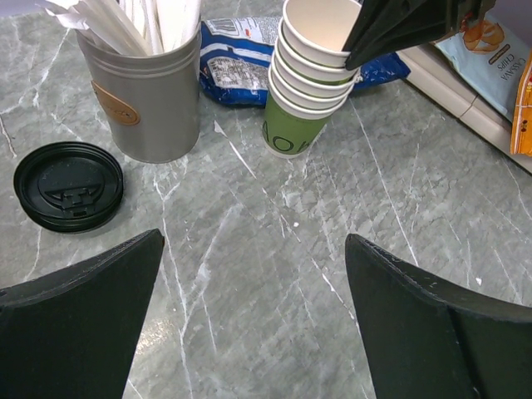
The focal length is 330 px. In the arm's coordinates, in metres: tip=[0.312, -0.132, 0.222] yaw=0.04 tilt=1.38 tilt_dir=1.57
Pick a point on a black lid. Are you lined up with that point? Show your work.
Black lid: pixel (69, 182)
Going straight down, the gripper lands at: (221, 314)
Offset right in the image ≈ -0.165 m
Offset up in the image ≈ 0.115 m
Image right, in the arm's axes = (cos(yaw), sin(yaw)) = (cos(0.04), sin(0.04)) = (0.999, 0.040)
Image up, in the arm's axes = (-sin(yaw), cos(yaw)) = (-0.040, 0.999)
Move = offset right × image right + offset up × image up = -0.165 × (0.999, 0.040) + 0.115 × (-0.040, 0.999) = (-0.169, 0.108) m
New position = tip + move = (0.312, -0.132) + (-0.169, 0.108) = (0.143, -0.024) m
Length of the move = √((-0.169)² + 0.108²) = 0.201 m
Lined up (within 0.02 m)? 0.201 ≥ 0.02, so no
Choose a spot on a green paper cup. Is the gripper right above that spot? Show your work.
Green paper cup: pixel (291, 126)
Going straight down, the gripper lands at: (221, 314)
Offset right in the image ≈ 0.059 m
Offset up in the image ≈ 0.193 m
Image right, in the arm's axes = (cos(yaw), sin(yaw)) = (cos(0.04), sin(0.04)) = (0.999, 0.040)
Image up, in the arm's axes = (-sin(yaw), cos(yaw)) = (-0.040, 0.999)
Move = offset right × image right + offset up × image up = 0.059 × (0.999, 0.040) + 0.193 × (-0.040, 0.999) = (0.051, 0.195) m
New position = tip + move = (0.312, -0.132) + (0.051, 0.195) = (0.363, 0.063) m
Length of the move = √(0.051² + 0.195²) = 0.202 m
Lined up (within 0.02 m)? 0.202 ≥ 0.02, so no
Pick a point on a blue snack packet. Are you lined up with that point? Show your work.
Blue snack packet: pixel (237, 45)
Going straight down, the gripper lands at: (221, 314)
Offset right in the image ≈ -0.007 m (measured in the arm's xy plane; from this camera angle, the point appears right of the landing spot)
Offset up in the image ≈ 0.340 m
Image right, in the arm's axes = (cos(yaw), sin(yaw)) = (cos(0.04), sin(0.04)) = (0.999, 0.040)
Image up, in the arm's axes = (-sin(yaw), cos(yaw)) = (-0.040, 0.999)
Move = offset right × image right + offset up × image up = -0.007 × (0.999, 0.040) + 0.340 × (-0.040, 0.999) = (-0.021, 0.339) m
New position = tip + move = (0.312, -0.132) + (-0.021, 0.339) = (0.291, 0.207) m
Length of the move = √((-0.021)² + 0.339²) = 0.340 m
Lined up (within 0.02 m)? 0.340 ≥ 0.02, so no
